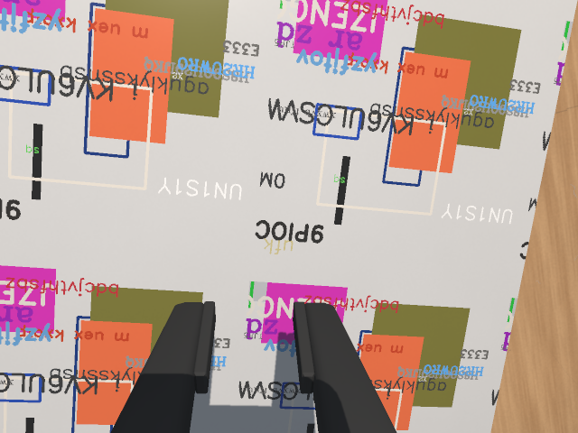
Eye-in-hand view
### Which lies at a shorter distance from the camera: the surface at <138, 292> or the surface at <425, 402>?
surface at <138, 292>

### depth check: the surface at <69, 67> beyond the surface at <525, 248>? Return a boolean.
false

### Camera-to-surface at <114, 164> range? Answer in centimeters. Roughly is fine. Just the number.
11

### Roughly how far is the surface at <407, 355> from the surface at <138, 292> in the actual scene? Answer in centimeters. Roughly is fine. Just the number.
8

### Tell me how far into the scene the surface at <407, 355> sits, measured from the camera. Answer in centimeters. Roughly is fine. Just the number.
14

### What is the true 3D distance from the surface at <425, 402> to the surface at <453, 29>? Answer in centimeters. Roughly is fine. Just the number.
11

